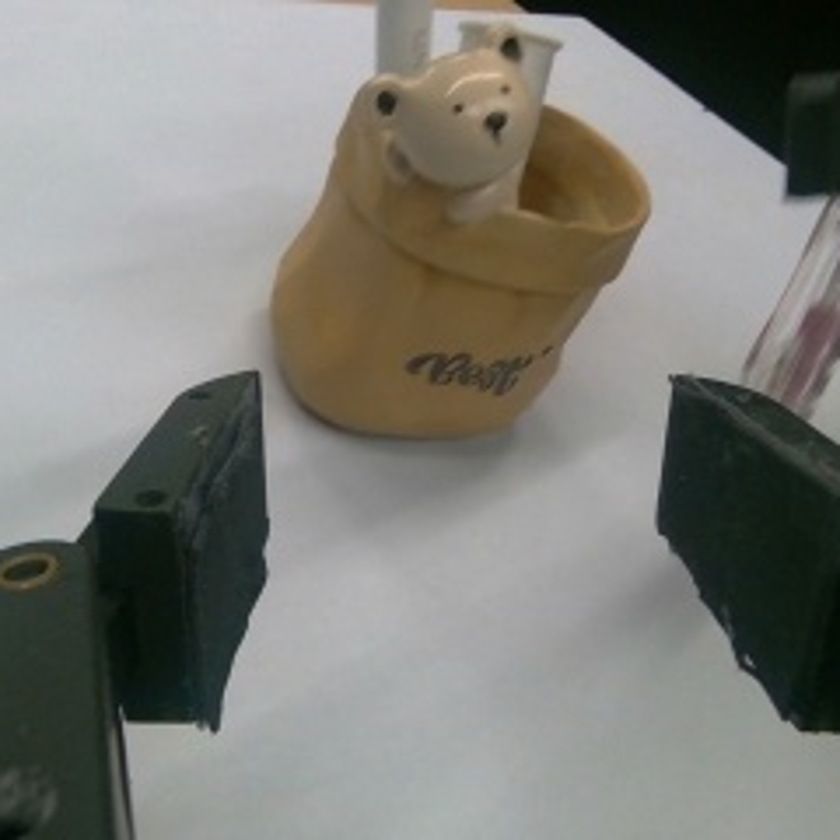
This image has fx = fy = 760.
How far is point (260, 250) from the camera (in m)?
0.255
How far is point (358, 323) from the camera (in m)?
0.187
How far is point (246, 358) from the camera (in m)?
0.220
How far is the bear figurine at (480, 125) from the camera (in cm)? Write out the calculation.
Actual span ≈ 3.3 cm
Edge pixels: (386, 159), (538, 105)
Span in pixels = √((538 - 386)² + (159 - 105)²) = 161 px
Depth = focal length · actual span / span in pixels = 760 · 3.3 / 161 = 15.6 cm
